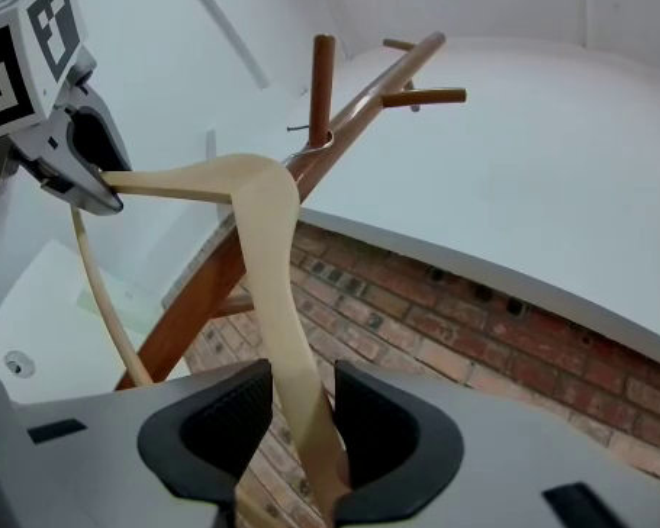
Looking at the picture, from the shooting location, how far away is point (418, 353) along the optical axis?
44.7 cm

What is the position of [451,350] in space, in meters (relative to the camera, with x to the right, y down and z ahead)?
(0.256, 0.181, 0.421)

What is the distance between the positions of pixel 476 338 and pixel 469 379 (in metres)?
0.084

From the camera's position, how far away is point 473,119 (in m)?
0.495

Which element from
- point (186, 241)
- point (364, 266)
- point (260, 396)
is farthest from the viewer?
point (186, 241)

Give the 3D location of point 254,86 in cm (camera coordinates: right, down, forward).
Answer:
(-39.5, -97.0, 93.9)

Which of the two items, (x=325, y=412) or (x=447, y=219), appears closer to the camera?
(x=325, y=412)

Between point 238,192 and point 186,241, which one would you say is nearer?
point 238,192

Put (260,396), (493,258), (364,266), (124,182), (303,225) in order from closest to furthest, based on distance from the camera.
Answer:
(260,396) → (124,182) → (493,258) → (364,266) → (303,225)

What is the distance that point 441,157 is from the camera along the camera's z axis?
0.484 m

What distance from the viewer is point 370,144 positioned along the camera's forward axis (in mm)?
625

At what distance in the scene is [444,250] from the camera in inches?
15.72

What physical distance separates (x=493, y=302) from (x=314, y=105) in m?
0.509

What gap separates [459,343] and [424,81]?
3.082ft

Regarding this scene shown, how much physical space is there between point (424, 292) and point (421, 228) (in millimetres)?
164

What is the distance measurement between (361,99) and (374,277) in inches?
17.54

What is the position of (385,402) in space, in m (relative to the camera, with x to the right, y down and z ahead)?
(0.020, 0.050, 0.072)

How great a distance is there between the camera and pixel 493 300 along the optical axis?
429 mm

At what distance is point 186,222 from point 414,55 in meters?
1.131

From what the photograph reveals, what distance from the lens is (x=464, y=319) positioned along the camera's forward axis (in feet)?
1.440

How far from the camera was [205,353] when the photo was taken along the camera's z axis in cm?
67.5

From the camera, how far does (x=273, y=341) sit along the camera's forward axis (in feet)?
0.350

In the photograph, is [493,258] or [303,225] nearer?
[493,258]
